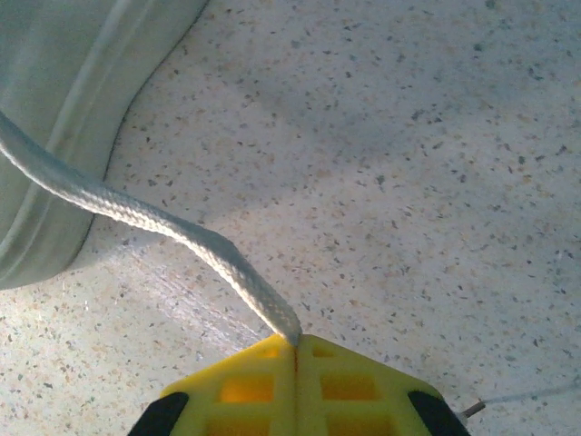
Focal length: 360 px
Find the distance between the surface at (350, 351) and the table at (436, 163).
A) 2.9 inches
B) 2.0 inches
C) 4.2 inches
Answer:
C)
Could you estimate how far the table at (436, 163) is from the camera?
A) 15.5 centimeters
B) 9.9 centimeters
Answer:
A)
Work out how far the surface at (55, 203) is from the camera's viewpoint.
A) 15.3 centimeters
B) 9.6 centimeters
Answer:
A)
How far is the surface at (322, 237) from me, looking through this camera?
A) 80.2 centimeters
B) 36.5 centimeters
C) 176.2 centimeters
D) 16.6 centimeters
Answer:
D)
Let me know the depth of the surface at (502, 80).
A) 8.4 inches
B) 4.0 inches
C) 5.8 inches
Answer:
C)
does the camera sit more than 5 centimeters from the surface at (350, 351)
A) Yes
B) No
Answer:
A)
